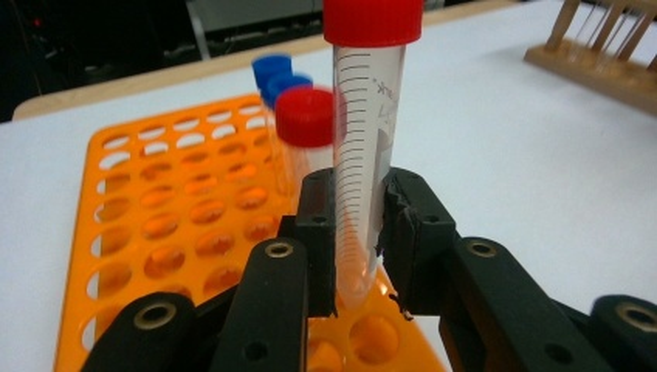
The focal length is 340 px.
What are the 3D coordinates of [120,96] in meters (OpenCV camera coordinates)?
(-0.243, -0.105, 0.390)

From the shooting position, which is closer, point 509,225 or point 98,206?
point 98,206

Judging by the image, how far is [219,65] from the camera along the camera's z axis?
17.58 inches

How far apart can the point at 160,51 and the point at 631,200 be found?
1.681 metres

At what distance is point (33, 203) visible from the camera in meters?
0.245

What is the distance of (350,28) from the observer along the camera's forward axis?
6.6 centimetres

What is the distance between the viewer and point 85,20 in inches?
58.95

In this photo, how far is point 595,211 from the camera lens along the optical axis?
227 mm

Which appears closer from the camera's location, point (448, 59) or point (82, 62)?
point (448, 59)

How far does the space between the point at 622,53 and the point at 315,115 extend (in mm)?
434

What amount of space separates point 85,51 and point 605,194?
6.830 feet

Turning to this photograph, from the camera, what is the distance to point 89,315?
0.131 m

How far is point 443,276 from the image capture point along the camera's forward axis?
0.251 ft

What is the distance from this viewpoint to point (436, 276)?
3.07 inches

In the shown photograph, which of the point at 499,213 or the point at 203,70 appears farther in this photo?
the point at 203,70

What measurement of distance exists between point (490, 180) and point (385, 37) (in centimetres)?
21.8

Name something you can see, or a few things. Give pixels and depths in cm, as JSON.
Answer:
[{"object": "red-capped tube", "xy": [304, 127], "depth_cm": 9.2}, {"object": "red cap", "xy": [372, 24], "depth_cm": 6.4}]

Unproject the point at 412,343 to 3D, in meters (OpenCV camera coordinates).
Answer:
(0.030, 0.057, 0.121)
